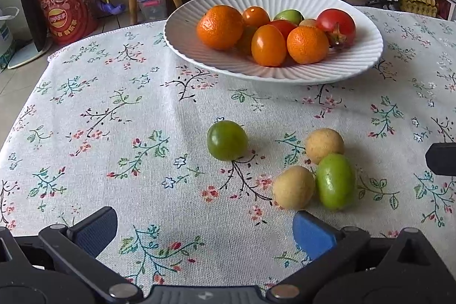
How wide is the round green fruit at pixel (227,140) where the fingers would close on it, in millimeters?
27 millimeters
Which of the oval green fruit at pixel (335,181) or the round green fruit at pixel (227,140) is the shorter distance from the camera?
the oval green fruit
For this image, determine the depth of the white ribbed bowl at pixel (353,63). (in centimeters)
18.6 centimeters
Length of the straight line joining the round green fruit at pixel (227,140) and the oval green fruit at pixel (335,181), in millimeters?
71 millimeters
